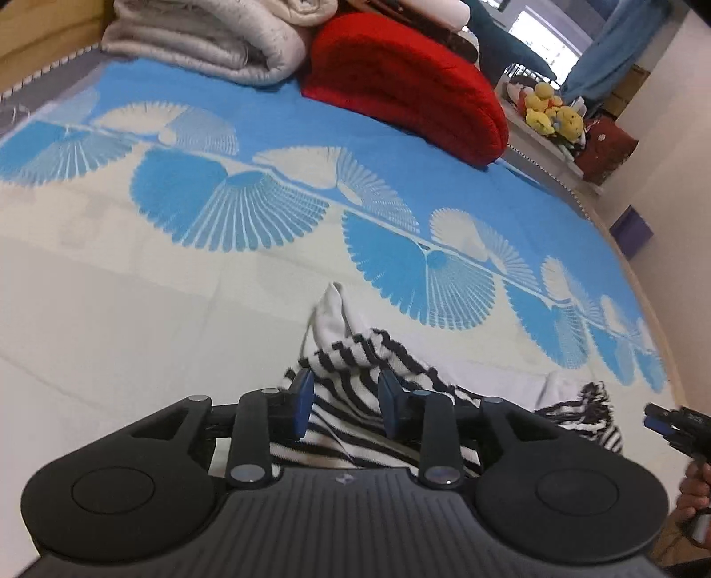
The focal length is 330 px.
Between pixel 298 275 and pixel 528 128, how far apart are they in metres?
1.387

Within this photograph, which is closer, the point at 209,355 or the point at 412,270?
the point at 209,355

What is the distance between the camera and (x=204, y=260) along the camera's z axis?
31.2 cm

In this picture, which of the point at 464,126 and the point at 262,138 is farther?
the point at 464,126

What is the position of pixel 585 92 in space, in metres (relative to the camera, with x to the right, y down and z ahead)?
(1.421, -1.232, 1.306)

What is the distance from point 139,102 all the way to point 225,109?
0.168 m

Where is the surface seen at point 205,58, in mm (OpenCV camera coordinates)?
(-320, -542, 552)

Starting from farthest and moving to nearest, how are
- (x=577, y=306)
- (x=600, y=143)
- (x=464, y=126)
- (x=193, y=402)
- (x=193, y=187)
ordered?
(x=600, y=143), (x=464, y=126), (x=577, y=306), (x=193, y=187), (x=193, y=402)

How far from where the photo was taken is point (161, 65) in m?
0.527

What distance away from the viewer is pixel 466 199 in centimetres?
67.0

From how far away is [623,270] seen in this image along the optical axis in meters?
1.021

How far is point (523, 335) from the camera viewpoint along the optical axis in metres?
0.470

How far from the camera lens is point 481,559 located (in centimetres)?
3.6

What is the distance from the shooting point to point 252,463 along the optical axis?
0.207ft

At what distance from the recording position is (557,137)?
1.256 metres

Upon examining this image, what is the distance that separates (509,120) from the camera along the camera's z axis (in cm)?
115.3

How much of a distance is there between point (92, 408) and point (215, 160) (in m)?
0.349

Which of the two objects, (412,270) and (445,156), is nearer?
(412,270)

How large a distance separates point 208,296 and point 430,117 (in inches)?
27.98

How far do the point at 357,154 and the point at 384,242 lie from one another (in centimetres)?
23.1

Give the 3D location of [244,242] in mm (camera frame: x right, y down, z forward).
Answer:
(-113, -60, 345)

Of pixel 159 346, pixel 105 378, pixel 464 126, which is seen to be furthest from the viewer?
pixel 464 126

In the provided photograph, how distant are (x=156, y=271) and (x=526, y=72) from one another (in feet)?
7.481
